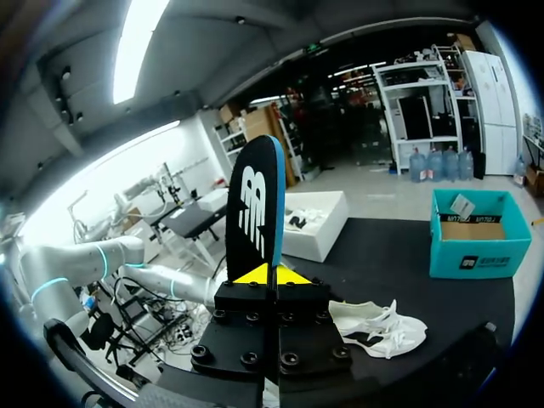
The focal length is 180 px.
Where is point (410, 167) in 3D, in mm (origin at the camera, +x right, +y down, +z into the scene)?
(2011, -475, 2036)

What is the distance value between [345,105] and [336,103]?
204mm

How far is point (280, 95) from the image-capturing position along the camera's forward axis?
3.171 m

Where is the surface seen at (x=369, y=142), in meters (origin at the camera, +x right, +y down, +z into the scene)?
(1.872, -1.131, 3.028)

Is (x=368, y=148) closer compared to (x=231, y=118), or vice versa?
(x=368, y=148)

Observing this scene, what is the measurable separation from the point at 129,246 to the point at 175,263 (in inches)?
104.05

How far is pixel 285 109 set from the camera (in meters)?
3.253

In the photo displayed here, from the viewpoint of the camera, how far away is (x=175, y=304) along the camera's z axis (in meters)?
1.515

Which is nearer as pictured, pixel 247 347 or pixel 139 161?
pixel 247 347

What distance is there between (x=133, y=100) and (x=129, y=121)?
2.176 feet

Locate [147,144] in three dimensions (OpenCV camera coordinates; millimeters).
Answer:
(-3231, -1447, 3643)

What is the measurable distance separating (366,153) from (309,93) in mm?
1737

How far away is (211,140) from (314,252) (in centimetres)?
506.0

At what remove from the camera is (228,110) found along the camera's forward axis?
14.617ft

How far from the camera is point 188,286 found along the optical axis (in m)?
0.450

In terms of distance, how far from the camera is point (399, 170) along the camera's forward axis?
238.9 centimetres

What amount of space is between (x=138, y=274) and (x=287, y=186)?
342.9 centimetres

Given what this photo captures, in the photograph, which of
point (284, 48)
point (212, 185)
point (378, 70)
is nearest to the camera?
point (378, 70)

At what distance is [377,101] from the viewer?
2.463 meters

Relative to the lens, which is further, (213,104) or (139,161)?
(213,104)

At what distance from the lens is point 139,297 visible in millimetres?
1481

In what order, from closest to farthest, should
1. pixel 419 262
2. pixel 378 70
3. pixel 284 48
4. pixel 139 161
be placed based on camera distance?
pixel 419 262 → pixel 378 70 → pixel 284 48 → pixel 139 161

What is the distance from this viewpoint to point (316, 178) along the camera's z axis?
3647mm
